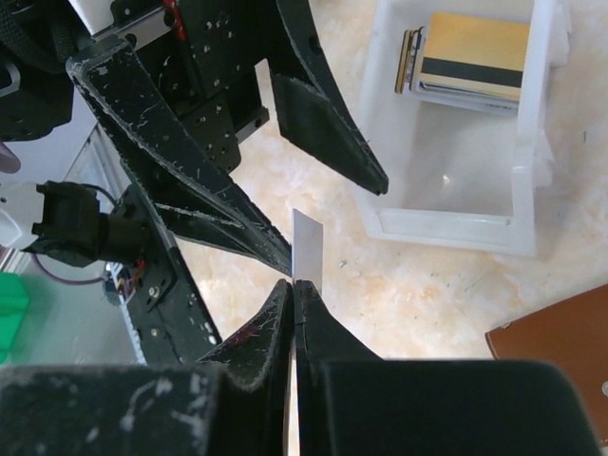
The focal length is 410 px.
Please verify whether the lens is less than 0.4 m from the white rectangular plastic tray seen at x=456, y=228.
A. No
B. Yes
B.

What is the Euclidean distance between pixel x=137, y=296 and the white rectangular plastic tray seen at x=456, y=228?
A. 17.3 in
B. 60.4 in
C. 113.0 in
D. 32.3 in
A.

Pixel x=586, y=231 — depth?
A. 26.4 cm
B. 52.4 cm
A.

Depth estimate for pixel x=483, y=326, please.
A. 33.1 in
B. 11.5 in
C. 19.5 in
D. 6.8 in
B.

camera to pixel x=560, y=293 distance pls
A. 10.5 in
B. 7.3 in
A.

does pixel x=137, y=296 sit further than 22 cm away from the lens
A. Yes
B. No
A.

